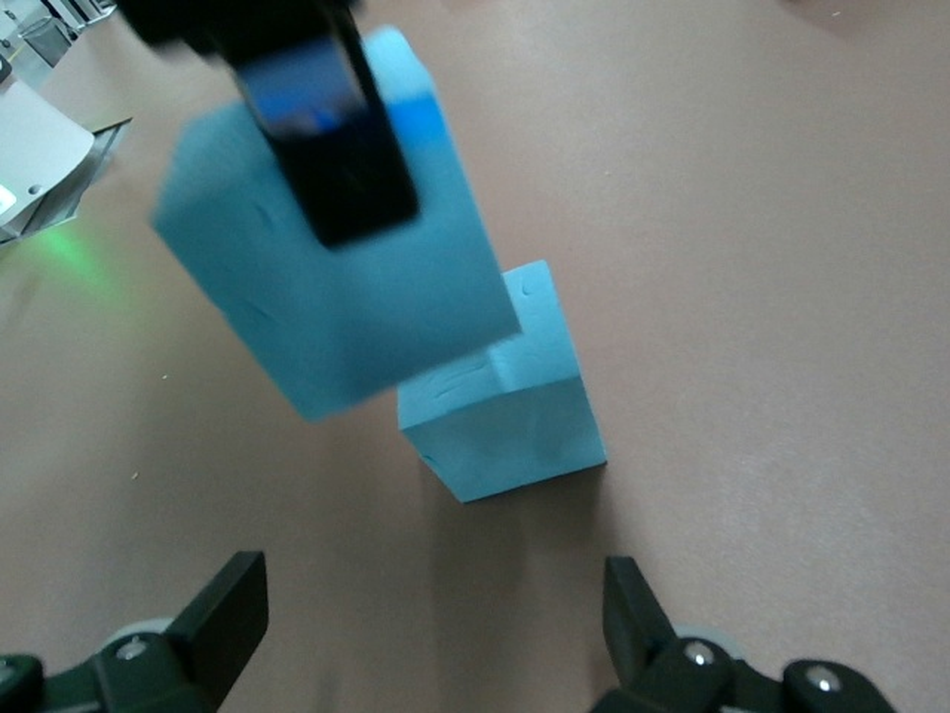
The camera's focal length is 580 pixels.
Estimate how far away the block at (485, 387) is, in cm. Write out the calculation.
Real size ≈ 6.3 cm
Edges: (397, 415), (576, 360)
Size in the image = √((576 - 397)² + (415 - 360)²) = 187 px
Depth = focal length × real size / size in the image = 580 × 6.3 / 187 = 19.5 cm
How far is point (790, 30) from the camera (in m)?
0.358
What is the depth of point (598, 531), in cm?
20.7
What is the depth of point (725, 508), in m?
0.198
